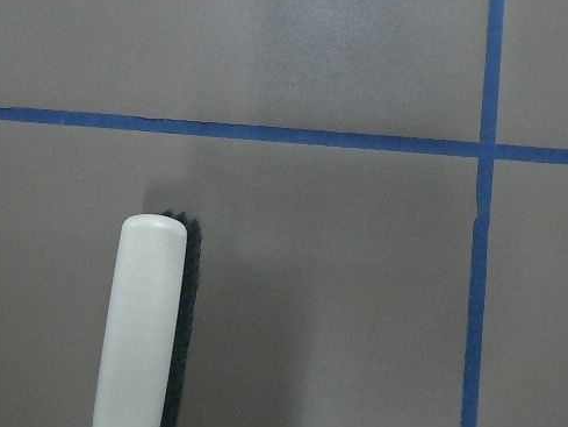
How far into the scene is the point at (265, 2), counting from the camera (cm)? around 37.4 cm
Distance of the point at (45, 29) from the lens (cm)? around 38.0 cm
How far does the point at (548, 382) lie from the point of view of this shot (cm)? around 34.4 cm
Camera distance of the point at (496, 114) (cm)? around 35.9 cm
